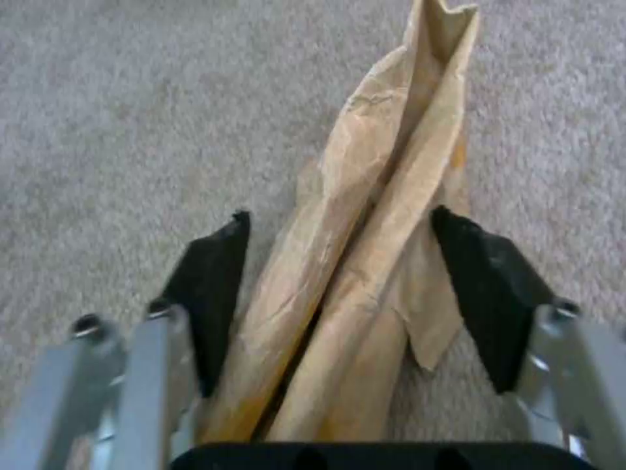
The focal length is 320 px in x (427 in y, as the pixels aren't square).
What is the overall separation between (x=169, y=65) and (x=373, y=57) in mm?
122

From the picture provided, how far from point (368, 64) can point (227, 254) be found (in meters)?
0.121

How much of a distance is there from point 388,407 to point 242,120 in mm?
129

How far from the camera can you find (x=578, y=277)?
0.432 feet

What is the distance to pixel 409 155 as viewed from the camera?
110mm

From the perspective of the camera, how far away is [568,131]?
0.504ft

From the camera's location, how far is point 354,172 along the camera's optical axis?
0.103 metres

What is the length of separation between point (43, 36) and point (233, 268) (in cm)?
20.8

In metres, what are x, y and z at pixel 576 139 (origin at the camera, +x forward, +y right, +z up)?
(0.152, 0.126, 0.035)

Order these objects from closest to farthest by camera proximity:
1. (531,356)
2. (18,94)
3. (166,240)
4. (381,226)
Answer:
(531,356)
(381,226)
(166,240)
(18,94)

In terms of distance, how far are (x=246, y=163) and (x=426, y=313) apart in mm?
101

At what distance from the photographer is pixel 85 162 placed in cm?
17.2

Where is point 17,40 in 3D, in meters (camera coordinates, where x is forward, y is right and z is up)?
(0.209, -0.194, 0.096)

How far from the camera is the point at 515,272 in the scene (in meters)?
0.089

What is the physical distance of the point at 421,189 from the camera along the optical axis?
0.106m

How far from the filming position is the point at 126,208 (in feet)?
0.527

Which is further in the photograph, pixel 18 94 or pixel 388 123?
pixel 18 94

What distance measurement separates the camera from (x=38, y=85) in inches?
7.63

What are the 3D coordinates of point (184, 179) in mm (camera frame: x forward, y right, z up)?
(163, -67, 22)

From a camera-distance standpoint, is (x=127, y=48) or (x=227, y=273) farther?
(x=127, y=48)

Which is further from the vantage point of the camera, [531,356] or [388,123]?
[388,123]

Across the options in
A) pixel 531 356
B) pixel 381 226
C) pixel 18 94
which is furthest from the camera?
pixel 18 94
